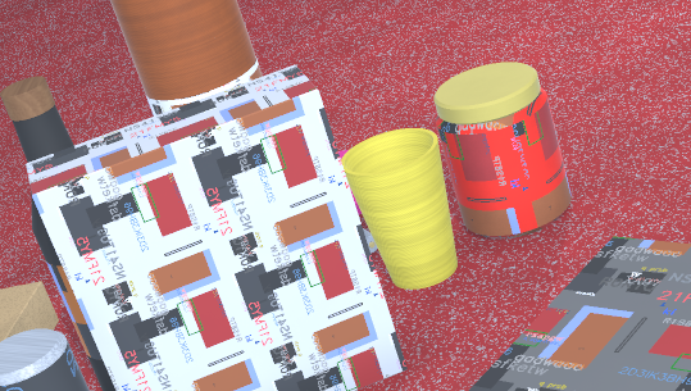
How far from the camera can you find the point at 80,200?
2.692 ft

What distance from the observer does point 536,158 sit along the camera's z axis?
3.316 ft

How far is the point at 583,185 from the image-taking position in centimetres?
108.1

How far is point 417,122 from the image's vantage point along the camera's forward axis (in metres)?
1.288

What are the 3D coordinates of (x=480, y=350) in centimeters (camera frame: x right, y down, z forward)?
(8.8, 10.1, 91.4)

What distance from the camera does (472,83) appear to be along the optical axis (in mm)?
1030

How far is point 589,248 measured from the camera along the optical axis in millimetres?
992

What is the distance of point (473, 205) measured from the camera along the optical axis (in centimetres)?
103.4

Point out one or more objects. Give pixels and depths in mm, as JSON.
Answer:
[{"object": "book", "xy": [636, 372], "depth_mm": 786}, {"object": "box", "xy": [221, 262], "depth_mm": 857}, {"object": "jar", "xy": [501, 150], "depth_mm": 1001}, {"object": "cup", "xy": [404, 204], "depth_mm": 973}]

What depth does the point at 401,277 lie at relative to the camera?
101.0 cm
